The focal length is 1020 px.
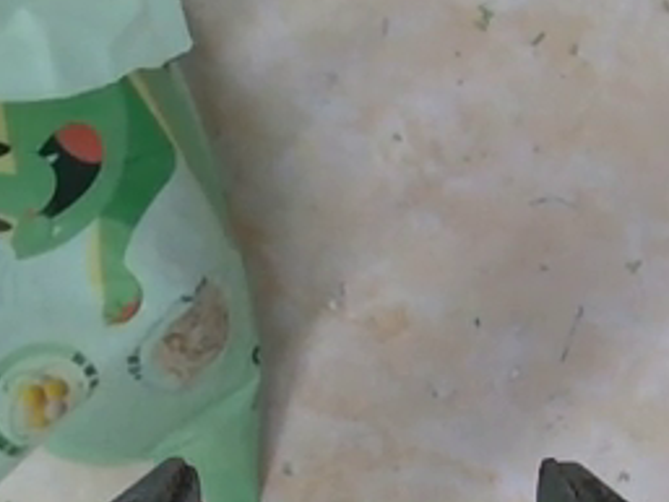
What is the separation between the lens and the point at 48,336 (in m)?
0.329

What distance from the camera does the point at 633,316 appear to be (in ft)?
1.348

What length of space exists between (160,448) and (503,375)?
142 millimetres

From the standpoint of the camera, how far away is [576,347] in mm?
414

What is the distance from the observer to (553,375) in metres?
0.415

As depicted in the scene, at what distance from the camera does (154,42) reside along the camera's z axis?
13.21 inches

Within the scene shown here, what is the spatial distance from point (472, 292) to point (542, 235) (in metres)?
0.038

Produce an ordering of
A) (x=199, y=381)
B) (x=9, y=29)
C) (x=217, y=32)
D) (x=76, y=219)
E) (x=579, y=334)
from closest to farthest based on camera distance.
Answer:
(x=9, y=29)
(x=76, y=219)
(x=199, y=381)
(x=579, y=334)
(x=217, y=32)

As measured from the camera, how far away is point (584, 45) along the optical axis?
0.428 m

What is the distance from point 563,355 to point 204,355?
14.8cm

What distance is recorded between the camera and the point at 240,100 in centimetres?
45.6

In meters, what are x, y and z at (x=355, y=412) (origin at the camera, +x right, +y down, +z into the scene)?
(0.009, 0.069, 0.430)

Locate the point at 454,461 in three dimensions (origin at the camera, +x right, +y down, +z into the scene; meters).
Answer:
(0.050, 0.088, 0.419)

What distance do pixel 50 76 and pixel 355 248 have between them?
15.9 centimetres

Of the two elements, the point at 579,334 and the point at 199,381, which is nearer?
the point at 199,381

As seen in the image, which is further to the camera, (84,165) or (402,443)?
(402,443)

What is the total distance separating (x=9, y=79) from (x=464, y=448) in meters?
0.226

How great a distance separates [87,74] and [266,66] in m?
0.140

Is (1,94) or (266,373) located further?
(266,373)

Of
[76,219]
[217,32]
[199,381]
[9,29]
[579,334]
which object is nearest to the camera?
[9,29]

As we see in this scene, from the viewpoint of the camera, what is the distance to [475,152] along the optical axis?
0.433 m

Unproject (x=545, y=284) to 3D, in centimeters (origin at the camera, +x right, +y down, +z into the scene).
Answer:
(8.8, 1.4, 42.0)

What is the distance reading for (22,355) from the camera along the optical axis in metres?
0.326
